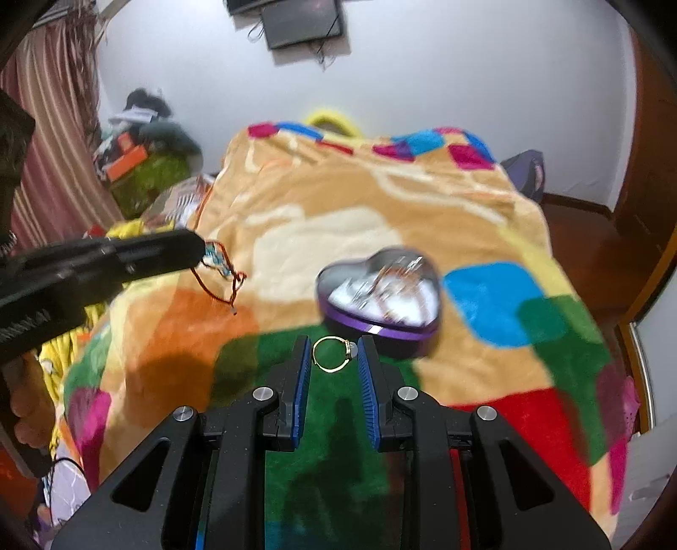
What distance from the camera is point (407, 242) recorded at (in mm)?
274

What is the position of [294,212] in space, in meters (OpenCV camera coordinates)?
(-0.047, -0.090, 0.341)

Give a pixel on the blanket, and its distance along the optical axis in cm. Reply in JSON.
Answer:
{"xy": [295, 211], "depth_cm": 34.1}

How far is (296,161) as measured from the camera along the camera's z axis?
1.905 feet

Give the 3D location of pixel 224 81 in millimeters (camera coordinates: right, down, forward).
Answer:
(-617, -1172, 1120)

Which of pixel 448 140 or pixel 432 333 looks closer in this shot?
pixel 432 333

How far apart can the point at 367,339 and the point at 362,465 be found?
0.083 meters

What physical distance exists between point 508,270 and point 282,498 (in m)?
0.271

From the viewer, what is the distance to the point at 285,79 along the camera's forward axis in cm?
109.5

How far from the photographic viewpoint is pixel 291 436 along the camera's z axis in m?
0.065

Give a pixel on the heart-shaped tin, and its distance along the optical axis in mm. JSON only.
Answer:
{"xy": [383, 334], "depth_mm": 164}

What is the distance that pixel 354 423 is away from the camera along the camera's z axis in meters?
0.147

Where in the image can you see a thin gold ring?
(332, 354)

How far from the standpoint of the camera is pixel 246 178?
0.572 m

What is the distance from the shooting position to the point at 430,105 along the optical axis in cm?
106.0

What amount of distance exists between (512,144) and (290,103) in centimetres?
128.0

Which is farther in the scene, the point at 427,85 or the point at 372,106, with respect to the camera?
the point at 372,106

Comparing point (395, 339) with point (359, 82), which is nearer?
point (395, 339)

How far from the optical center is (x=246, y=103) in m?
1.224

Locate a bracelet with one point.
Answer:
[220, 270]

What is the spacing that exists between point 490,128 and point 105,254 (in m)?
1.586
